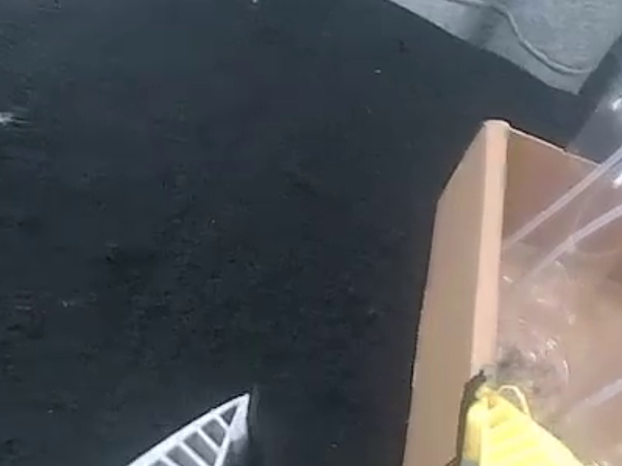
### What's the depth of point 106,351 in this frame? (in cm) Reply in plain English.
Depth: 23.1 centimetres.

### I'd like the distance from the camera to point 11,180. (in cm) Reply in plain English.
I'd say 26.9 centimetres.

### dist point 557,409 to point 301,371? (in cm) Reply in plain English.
About 9.6 centimetres.

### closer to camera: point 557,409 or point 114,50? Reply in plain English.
Point 557,409 sits closer.

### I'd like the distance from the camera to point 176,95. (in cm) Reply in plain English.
33.4 centimetres or so.

